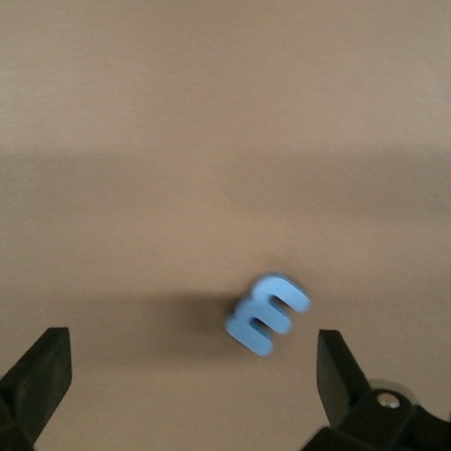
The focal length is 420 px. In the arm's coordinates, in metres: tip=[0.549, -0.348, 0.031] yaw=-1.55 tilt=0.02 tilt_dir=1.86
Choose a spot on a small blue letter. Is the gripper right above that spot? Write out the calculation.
Small blue letter: at (254, 308)
Where the gripper would land: (200, 315)
Error right in the image ≈ 0.026 m
Error up in the image ≈ 0.006 m
Image right, in the arm's axes = (cos(yaw), sin(yaw)) = (cos(-1.55), sin(-1.55)) = (0.021, -1.000)
Image up, in the arm's axes = (-sin(yaw), cos(yaw)) = (1.000, 0.021)
Move = error right × image right + error up × image up = 0.026 × (0.021, -1.000) + 0.006 × (1.000, 0.021) = (0.007, -0.026) m
New position = tip + move = (0.549, -0.348) + (0.007, -0.026) = (0.556, -0.374) m
Length of the move = √(0.007² + (-0.026)²) = 0.027 m
Lined up (within 0.02 m)? 0.027 ≥ 0.02, so no
